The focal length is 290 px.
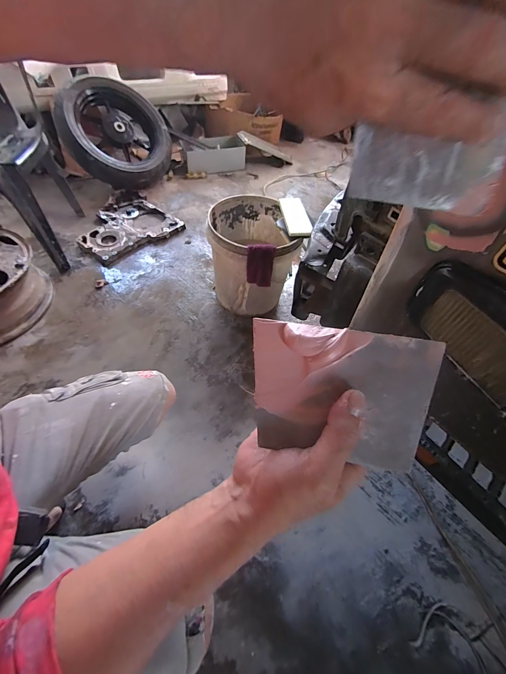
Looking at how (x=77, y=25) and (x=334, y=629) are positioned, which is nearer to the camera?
(x=77, y=25)

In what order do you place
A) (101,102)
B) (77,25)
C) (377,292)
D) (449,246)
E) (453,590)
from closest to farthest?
(77,25), (449,246), (377,292), (453,590), (101,102)

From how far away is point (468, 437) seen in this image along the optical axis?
0.361 metres

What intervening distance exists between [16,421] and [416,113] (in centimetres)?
64.2

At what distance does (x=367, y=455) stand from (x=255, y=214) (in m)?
1.015

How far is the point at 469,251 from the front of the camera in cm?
25.5

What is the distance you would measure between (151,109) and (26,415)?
1.805 metres

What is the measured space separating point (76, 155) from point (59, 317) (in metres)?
0.955

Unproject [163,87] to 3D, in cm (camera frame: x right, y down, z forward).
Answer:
(-54.1, -150.4, 173.5)

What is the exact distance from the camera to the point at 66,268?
3.958ft

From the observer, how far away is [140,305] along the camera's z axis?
1091 millimetres

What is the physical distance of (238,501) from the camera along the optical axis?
0.219m

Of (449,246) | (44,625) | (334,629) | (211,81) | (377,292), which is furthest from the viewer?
(211,81)

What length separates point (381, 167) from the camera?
0.668ft

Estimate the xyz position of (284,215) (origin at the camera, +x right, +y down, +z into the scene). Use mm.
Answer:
(112, -428, 1008)

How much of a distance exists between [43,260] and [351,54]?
4.777ft

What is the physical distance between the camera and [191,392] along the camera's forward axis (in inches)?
35.51

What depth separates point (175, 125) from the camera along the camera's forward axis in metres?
2.032

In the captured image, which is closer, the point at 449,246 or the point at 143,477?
the point at 449,246

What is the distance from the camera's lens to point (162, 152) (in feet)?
5.233

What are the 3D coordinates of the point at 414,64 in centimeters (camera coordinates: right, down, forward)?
(8.3, -14.0, 14.8)

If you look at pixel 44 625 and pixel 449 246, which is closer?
pixel 44 625

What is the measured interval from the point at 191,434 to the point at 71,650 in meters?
0.641
